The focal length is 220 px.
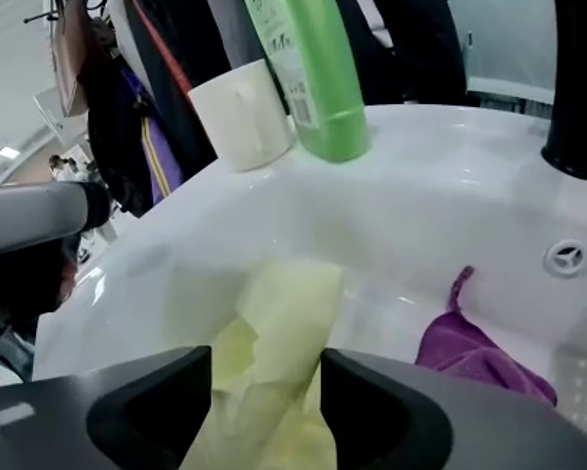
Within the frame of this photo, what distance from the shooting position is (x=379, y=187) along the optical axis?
155 mm

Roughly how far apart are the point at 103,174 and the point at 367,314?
34.74 inches

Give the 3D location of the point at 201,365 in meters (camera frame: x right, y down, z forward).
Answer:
(-0.041, 0.061, 0.086)

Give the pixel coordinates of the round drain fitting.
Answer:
[566,255]

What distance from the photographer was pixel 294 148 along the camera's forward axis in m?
0.215

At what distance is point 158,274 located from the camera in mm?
156

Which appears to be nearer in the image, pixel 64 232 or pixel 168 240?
pixel 64 232

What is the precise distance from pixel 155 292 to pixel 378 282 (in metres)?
0.180

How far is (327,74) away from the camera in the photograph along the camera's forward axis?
12.8 centimetres

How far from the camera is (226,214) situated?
0.187 metres

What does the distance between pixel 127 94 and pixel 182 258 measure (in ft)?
2.017

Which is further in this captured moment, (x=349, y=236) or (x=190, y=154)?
(x=190, y=154)

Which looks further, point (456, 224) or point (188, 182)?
point (188, 182)

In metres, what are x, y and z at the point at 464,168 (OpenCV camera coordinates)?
(0.118, -0.045, 0.130)

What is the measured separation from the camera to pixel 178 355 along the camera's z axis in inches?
3.25

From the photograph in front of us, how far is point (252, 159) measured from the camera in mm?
206

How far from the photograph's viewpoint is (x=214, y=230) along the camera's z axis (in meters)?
0.178

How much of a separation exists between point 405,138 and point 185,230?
20.8 centimetres
